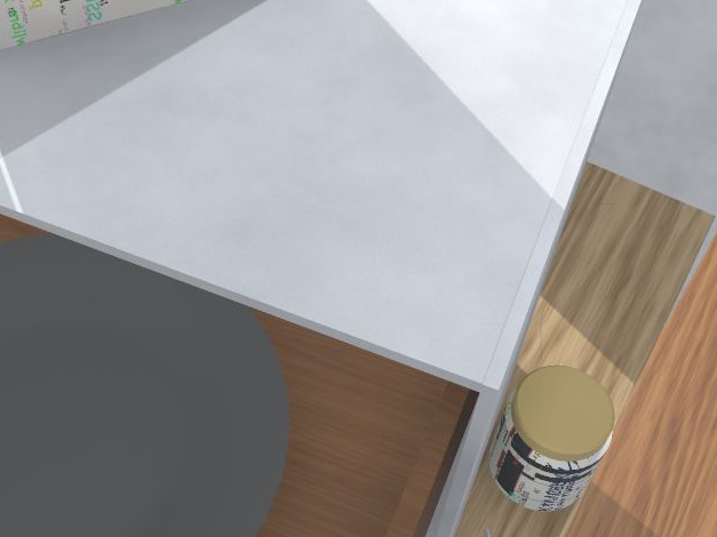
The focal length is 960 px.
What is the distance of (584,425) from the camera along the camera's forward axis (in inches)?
26.37

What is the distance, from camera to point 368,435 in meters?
0.44

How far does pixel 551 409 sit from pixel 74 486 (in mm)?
366

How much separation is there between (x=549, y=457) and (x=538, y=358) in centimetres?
16.0

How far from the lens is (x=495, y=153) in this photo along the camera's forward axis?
1.205 feet

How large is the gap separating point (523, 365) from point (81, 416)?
45.8 centimetres

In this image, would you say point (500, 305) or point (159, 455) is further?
point (159, 455)

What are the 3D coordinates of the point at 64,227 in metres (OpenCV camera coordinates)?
(-0.102, -0.014, 0.334)

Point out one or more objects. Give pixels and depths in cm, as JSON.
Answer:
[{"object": "jar", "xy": [551, 438], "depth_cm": 66.3}]

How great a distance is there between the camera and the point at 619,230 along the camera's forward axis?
2.978 ft

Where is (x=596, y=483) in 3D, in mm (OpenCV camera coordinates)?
(367, 333, 1496)

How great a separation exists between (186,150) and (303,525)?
0.558 feet

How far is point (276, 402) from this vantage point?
433mm

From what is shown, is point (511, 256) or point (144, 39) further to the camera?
point (144, 39)

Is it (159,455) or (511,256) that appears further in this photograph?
(159,455)

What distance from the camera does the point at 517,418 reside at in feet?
2.21

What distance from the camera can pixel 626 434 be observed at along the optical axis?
1.55 metres

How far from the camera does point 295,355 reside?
0.47 m
